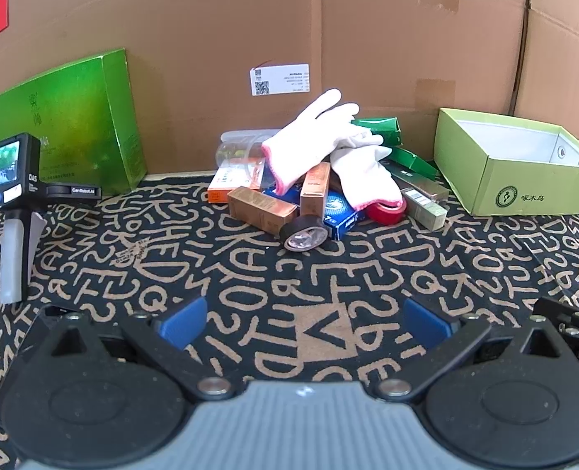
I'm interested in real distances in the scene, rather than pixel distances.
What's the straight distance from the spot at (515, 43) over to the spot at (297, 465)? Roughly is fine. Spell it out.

fifty-seven centimetres

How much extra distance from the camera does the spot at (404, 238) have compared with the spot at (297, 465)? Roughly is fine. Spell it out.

twenty-eight centimetres

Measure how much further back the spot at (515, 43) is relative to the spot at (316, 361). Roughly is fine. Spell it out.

eleven centimetres

